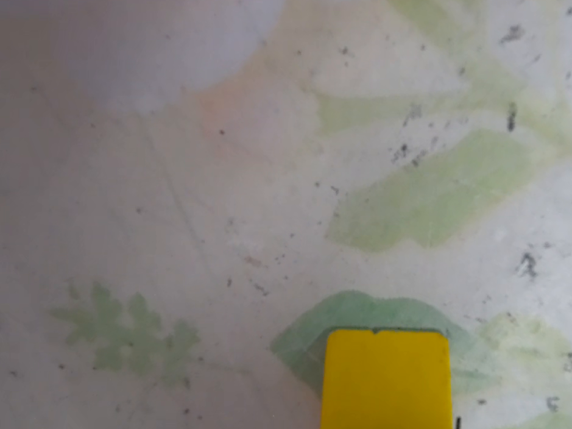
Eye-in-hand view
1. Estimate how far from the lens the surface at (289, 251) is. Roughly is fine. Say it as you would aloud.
ten centimetres
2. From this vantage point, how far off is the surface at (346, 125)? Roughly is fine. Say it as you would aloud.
nine centimetres
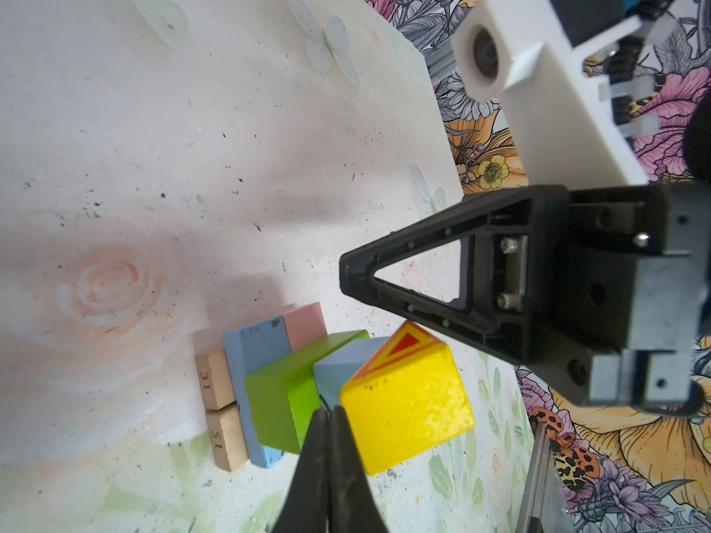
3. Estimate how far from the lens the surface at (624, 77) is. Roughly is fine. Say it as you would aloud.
thirteen centimetres
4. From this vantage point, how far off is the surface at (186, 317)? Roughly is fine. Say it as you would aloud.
fifteen centimetres
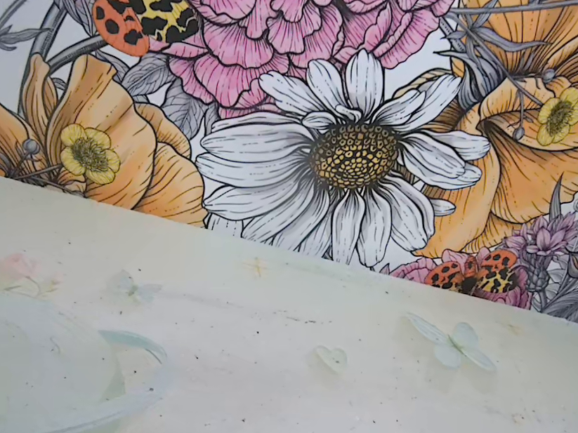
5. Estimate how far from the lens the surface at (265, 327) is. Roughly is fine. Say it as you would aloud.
forty-five centimetres
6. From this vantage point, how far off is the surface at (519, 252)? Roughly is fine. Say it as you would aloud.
sixty-seven centimetres
